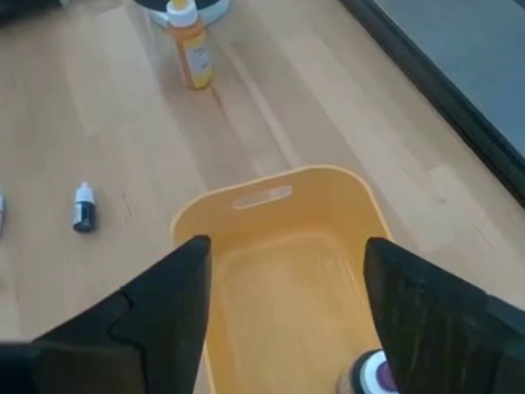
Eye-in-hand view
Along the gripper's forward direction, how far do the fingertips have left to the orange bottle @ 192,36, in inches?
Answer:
Still 13.4 in.
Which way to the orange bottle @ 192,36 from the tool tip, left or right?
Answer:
Hmm, left.
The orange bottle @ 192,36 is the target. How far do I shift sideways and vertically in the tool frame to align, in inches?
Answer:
Move the gripper 2.5 in left and 1.9 in up.
